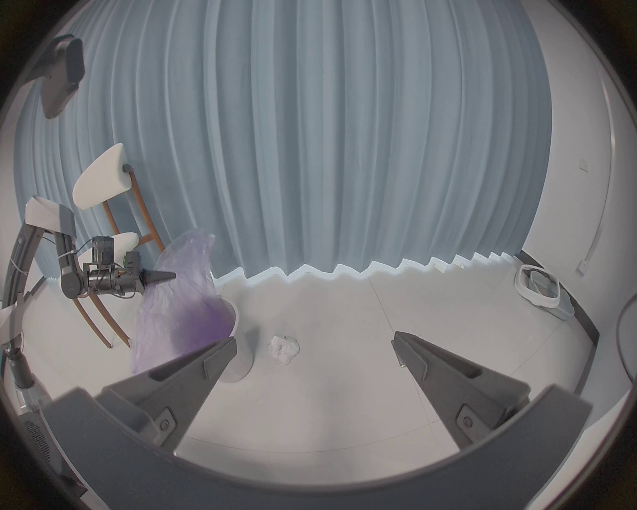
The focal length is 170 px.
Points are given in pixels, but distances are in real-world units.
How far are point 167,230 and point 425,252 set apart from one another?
1.363 m

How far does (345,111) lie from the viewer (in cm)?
52.0

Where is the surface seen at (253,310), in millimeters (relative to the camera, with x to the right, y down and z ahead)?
(-294, 252, 741)

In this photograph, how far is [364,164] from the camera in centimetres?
63.5

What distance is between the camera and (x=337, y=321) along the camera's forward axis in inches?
26.93

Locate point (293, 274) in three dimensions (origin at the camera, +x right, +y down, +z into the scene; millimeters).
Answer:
(-133, 104, 942)

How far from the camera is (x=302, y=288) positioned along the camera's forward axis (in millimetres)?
853

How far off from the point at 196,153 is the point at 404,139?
0.871 m

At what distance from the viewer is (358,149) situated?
61.0 cm

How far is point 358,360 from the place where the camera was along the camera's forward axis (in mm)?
540

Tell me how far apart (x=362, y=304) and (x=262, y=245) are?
22.37 inches

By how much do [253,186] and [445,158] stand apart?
87.1cm

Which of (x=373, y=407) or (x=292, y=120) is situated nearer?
(x=373, y=407)

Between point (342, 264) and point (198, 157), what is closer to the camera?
point (198, 157)

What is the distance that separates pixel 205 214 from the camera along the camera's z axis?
2.300ft

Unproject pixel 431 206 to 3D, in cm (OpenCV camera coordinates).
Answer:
(56.0, -24.1, 73.0)

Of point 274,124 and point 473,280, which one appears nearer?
point 274,124

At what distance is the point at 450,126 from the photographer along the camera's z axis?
0.513 metres

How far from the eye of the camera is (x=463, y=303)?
2.243 feet

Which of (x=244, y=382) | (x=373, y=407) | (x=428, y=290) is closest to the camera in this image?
(x=373, y=407)

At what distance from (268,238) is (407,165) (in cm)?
73.5

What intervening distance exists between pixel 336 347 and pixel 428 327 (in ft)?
1.313

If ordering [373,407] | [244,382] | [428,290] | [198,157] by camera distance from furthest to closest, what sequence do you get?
1. [428,290]
2. [198,157]
3. [244,382]
4. [373,407]
